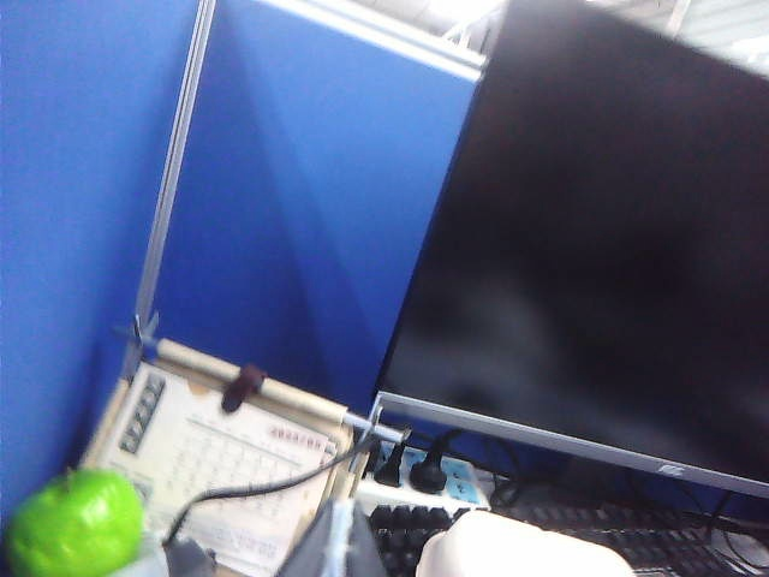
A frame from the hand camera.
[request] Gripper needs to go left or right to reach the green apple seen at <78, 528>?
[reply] Left
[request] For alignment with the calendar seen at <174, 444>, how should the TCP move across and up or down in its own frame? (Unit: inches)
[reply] Left 6.4in, down 9.0in
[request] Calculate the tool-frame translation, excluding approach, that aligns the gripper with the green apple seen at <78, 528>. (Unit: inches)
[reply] Left 7.4in, down 8.5in
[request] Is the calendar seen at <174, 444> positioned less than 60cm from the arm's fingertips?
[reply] Yes
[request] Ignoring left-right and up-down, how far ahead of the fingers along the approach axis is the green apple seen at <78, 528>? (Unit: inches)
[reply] 6.3in
